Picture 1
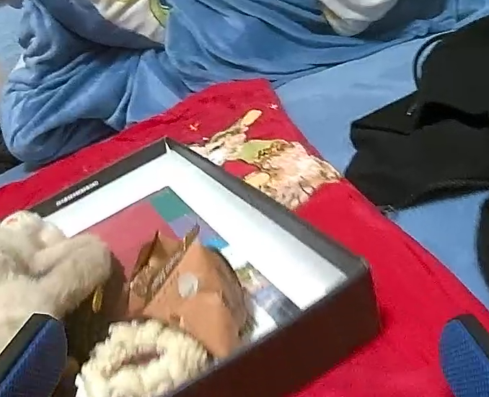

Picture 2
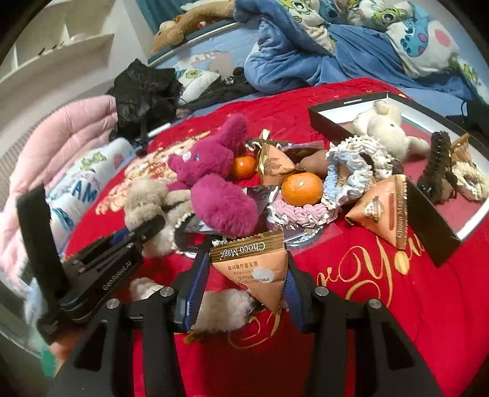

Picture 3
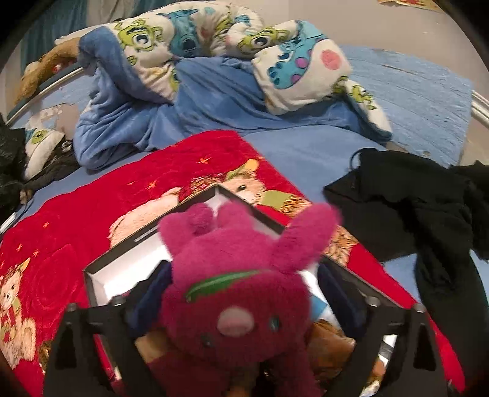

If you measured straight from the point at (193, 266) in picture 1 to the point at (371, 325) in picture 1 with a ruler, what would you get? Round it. 3 inches
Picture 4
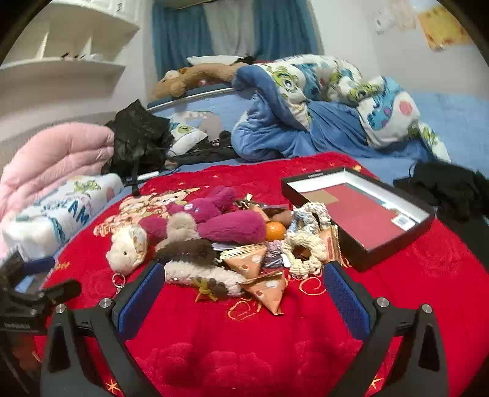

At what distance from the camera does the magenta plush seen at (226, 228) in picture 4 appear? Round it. 10 inches
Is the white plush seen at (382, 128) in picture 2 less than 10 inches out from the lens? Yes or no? yes
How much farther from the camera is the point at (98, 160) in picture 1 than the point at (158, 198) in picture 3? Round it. 13 inches
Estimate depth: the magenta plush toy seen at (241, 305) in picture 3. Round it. 3 inches
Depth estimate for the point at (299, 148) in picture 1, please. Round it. 15 inches
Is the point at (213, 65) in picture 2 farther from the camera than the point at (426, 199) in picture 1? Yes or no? yes
